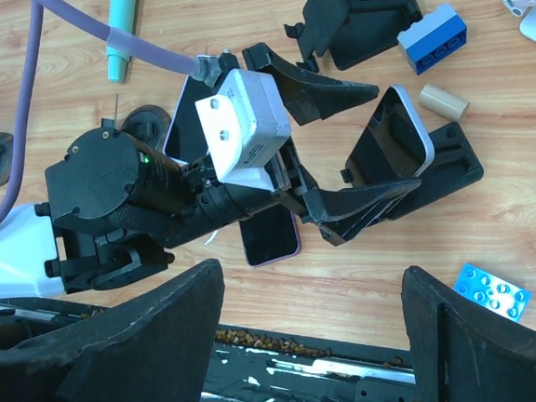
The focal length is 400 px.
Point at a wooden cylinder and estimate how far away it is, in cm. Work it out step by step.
Location: (447, 104)
Endpoints: (421, 91), (464, 113)
Size in pixels = √((464 − 421)² + (113 − 91)²) = 48 px
Real size ≈ 5.2 cm
Depth = focal length × real size / size in pixels = 400 × 5.2 / 48 = 43.3 cm
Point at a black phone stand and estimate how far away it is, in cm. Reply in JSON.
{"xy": [342, 18], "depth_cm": 40.4}
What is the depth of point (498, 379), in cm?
6.3
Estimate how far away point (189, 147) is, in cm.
53.4
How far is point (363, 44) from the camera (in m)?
0.478
